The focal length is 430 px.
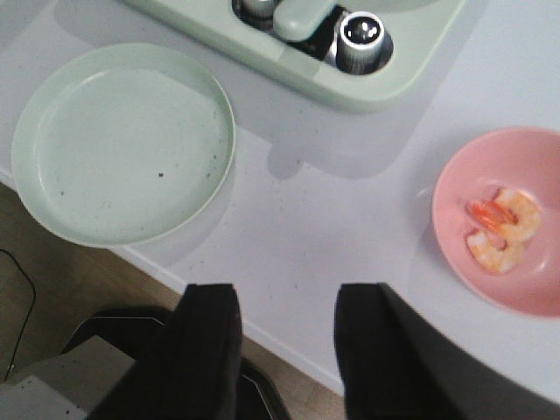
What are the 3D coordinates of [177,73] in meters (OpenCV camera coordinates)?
(-0.089, -0.112, 0.384)

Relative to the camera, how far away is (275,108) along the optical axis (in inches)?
15.08

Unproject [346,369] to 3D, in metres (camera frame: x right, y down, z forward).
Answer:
(0.015, 0.036, 0.091)

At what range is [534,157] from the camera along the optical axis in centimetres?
31.8

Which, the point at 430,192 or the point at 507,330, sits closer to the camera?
the point at 507,330

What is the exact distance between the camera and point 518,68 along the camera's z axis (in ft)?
1.256

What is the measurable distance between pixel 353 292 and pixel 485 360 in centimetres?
26.8

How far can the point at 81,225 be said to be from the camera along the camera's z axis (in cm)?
35.7

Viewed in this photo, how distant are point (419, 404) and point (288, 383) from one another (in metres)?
1.049

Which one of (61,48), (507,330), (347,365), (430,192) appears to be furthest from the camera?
(61,48)

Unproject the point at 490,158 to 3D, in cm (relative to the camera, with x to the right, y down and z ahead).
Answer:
(15.7, -3.0, 32.1)

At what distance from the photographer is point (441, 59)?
0.389 metres

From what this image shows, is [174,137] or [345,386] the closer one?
[345,386]

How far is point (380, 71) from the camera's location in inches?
12.61

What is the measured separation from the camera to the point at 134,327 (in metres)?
1.025

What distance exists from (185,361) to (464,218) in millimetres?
305

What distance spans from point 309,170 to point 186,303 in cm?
27.5

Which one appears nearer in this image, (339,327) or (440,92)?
(339,327)

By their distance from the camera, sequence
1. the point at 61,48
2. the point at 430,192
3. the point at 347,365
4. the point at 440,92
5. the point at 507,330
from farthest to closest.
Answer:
the point at 61,48
the point at 440,92
the point at 430,192
the point at 507,330
the point at 347,365

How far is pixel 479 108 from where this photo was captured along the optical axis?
37.4cm

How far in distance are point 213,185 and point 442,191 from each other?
17.5cm

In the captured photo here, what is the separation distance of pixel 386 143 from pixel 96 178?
0.816ft

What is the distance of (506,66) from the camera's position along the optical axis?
38.4cm
